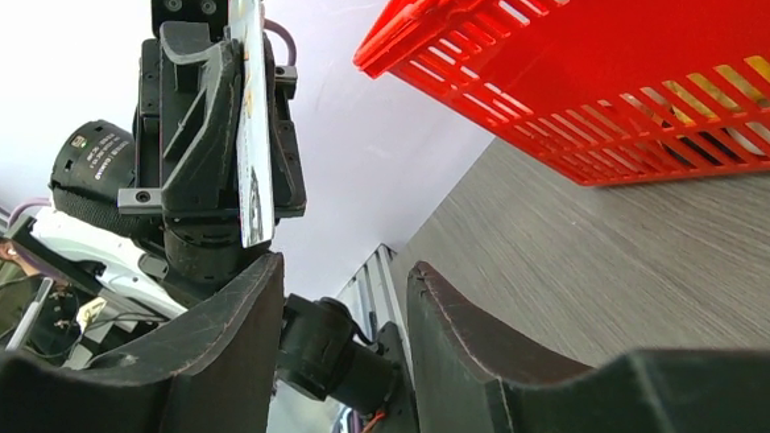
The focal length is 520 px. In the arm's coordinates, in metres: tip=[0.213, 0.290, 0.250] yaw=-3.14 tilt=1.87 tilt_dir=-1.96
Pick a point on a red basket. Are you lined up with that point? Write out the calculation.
Red basket: at (601, 34)
Going straight down, the gripper lands at: (343, 269)
Gap right in the picture ≈ 0.126 m
Gap up in the picture ≈ 0.153 m
Picture right, in the arm's axes = (cos(yaw), sin(yaw)) = (cos(-3.14), sin(-3.14)) = (-1.000, -0.002)
Picture up, in the arm's axes = (-sin(yaw), cos(yaw)) = (0.002, -1.000)
Move = gap right × picture right + gap up × picture up = 0.126 × (-1.000, -0.002) + 0.153 × (0.002, -1.000) = (-0.126, -0.153) m
Target = tip + move = (0.213, 0.290) + (-0.126, -0.153) = (0.087, 0.137) m
Length of the move = √((-0.126)² + (-0.153)²) = 0.198 m
Lined up (within 0.02 m)? 0.198 ≥ 0.02, so no
